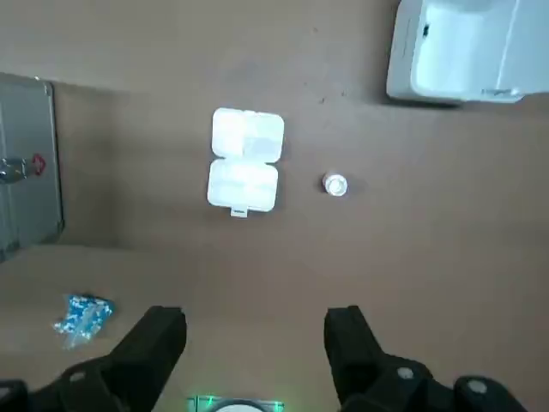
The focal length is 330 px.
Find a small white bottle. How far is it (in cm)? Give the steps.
Position in the image: (335, 184)
Edges: (322, 184), (347, 184)
Apparent span = 347 - 322 = 25 px
Physical span ≈ 3.8 cm
Distance from the camera = focal length * physical span / apparent span = 330 * 3.8 / 25 = 50.2 cm
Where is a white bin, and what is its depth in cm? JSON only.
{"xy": [455, 51], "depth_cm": 49.7}
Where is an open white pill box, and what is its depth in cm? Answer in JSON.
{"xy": [244, 160], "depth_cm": 53.1}
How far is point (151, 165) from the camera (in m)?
0.548
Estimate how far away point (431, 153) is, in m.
0.541
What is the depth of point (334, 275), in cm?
59.8
